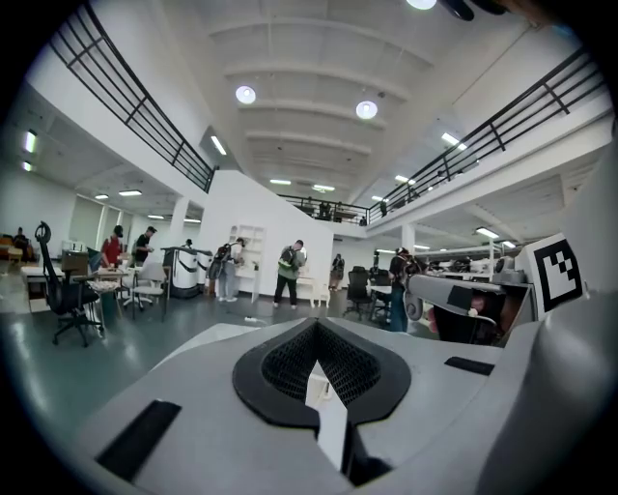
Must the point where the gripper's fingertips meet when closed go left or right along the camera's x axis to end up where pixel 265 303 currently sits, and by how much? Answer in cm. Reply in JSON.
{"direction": "left", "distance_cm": 109.8}

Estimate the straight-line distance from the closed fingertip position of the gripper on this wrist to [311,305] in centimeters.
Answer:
351.3

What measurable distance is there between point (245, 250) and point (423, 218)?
433.4 centimetres

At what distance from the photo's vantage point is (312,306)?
3279mm

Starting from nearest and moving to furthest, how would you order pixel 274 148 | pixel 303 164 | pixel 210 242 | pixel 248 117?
pixel 210 242 < pixel 248 117 < pixel 274 148 < pixel 303 164

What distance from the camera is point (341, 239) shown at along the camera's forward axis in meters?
5.738

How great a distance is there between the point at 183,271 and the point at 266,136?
5.252 m

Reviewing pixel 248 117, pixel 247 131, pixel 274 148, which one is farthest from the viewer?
pixel 274 148

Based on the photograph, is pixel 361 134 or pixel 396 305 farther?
pixel 361 134

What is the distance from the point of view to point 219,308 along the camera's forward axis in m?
2.284

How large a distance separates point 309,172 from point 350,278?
567.5cm

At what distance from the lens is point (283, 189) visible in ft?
25.422

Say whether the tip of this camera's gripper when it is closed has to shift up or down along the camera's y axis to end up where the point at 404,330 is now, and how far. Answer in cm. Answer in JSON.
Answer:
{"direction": "down", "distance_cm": 118.9}

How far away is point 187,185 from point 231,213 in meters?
1.283

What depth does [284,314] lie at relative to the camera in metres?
2.599

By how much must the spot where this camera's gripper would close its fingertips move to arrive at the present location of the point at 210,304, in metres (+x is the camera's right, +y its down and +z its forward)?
(-1.999, 1.072, 2.267)

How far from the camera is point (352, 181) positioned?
276.14 inches

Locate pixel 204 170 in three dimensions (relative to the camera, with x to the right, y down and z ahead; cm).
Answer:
(-308.1, -213.9, 330.7)

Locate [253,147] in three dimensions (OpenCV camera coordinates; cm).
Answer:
(-249.9, -414.7, 521.0)

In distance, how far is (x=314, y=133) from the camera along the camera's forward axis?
15.226 feet

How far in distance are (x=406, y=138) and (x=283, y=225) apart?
4411 millimetres

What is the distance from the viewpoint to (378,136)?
4347mm

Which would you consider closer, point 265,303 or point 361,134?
point 265,303

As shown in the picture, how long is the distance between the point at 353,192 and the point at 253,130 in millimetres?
5195

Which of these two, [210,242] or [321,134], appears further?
[321,134]

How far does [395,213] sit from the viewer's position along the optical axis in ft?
11.716

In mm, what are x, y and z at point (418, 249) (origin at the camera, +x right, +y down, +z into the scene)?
(3877, 144, 4689)
